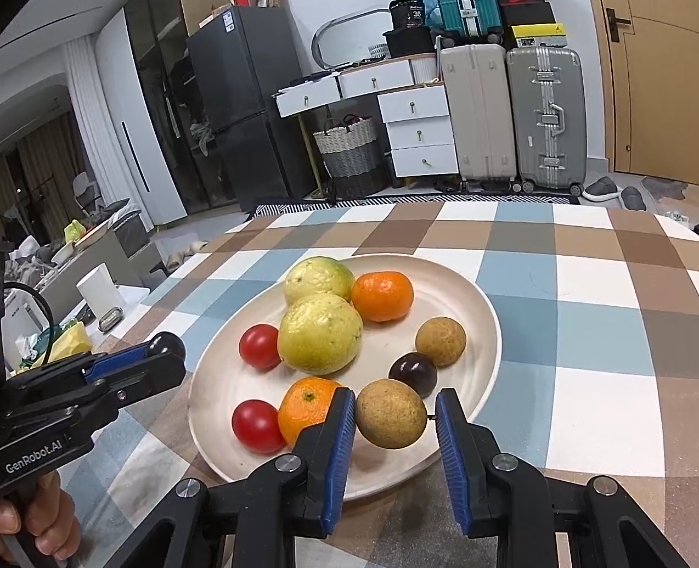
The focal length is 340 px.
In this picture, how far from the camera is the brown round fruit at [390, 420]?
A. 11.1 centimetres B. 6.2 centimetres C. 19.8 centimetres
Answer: A.
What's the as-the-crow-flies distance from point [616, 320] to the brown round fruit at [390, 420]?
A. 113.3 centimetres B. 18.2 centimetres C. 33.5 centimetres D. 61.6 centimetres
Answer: B.
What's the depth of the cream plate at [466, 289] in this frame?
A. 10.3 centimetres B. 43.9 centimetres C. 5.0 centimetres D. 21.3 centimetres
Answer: D.
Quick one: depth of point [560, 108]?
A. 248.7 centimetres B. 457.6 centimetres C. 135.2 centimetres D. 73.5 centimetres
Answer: C.
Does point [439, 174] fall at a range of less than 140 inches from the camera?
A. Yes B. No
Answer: A.
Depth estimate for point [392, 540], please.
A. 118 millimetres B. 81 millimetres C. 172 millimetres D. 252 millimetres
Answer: A.
